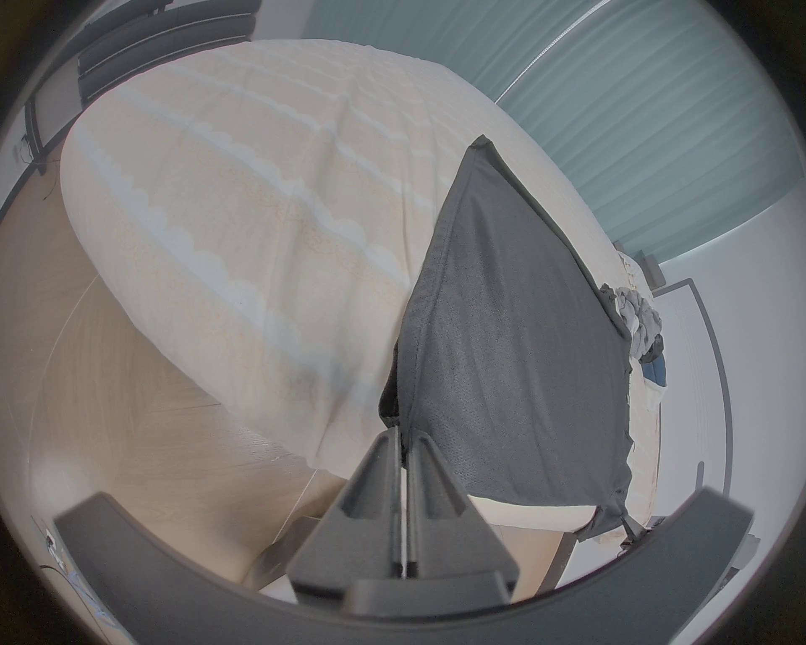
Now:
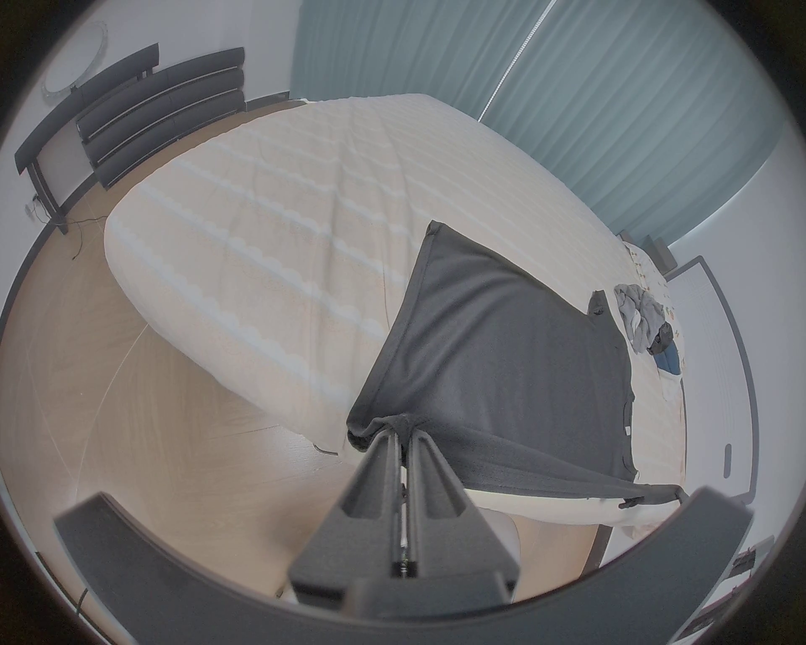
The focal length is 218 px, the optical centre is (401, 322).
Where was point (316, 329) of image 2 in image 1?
[290, 243]
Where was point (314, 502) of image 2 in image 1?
[273, 495]
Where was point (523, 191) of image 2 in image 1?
[540, 173]
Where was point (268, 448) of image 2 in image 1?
[220, 428]
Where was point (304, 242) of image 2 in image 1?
[296, 135]
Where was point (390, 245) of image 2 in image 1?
[411, 166]
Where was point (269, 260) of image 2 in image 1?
[238, 147]
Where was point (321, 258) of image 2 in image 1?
[316, 155]
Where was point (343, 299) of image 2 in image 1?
[341, 209]
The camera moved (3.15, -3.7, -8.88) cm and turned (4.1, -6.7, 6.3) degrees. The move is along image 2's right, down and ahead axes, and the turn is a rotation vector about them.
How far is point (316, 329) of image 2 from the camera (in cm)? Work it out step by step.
Match in image 1: (290, 243)
Lens distortion: too large to triangulate
Depth ≈ 21.0 cm
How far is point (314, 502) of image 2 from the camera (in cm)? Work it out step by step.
Match in image 1: (273, 495)
Lens distortion: too large to triangulate
Depth ≈ 45.2 cm
